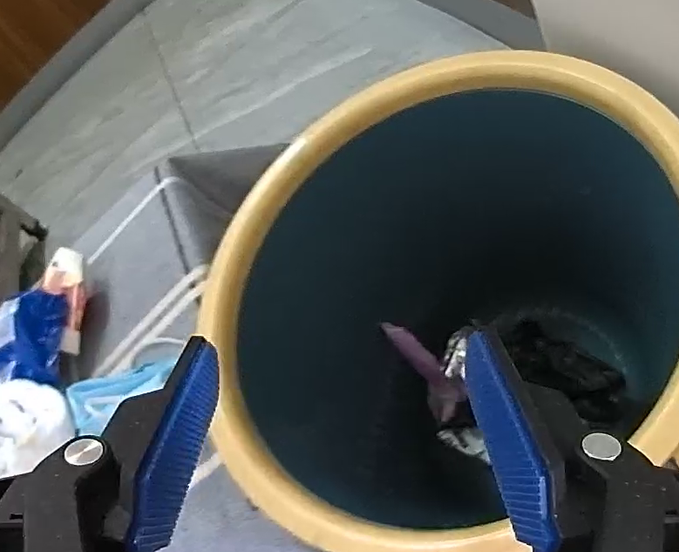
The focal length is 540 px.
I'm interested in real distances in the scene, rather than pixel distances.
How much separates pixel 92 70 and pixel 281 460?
1.548 m

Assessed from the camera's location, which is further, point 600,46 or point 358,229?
point 358,229

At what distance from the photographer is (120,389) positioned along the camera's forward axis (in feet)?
0.966

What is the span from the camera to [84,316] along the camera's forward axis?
0.406 meters

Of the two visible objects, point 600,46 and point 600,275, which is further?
point 600,275

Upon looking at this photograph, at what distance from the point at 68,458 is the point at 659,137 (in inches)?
9.41

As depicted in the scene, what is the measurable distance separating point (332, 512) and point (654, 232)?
0.673 ft

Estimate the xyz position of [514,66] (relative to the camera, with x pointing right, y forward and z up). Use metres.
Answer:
(0.093, 0.258, 0.109)

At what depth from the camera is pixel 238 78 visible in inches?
36.63

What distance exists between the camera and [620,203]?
270 millimetres

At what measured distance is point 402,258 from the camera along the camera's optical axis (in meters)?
0.385

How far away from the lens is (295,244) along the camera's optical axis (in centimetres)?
32.4

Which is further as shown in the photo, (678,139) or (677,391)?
(678,139)

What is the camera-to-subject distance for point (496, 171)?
12.79 inches

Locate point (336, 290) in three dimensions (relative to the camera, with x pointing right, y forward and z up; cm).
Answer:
(-0.2, 36.1, -1.0)

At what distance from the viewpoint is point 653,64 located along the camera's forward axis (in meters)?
0.222

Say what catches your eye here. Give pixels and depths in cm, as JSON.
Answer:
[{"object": "purple wrapper", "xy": [418, 360], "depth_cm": 39.4}]

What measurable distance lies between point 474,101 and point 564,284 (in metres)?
0.196
